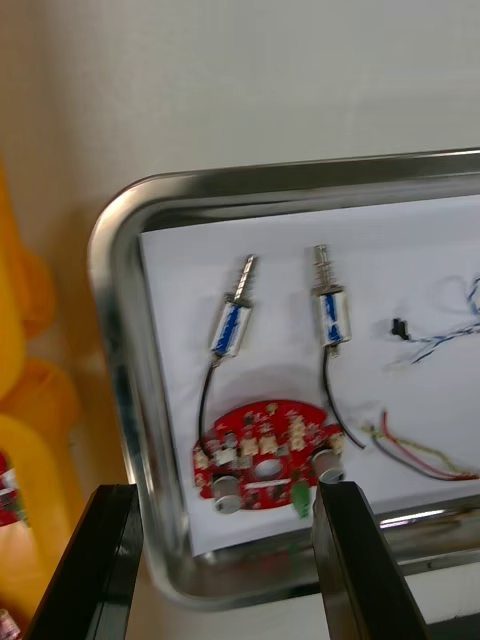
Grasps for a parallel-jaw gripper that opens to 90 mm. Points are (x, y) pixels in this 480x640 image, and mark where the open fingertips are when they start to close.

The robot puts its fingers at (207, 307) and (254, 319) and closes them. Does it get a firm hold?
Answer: Yes

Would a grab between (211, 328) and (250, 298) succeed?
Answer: No

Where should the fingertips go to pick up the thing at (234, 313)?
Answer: [[202, 293], [265, 313]]

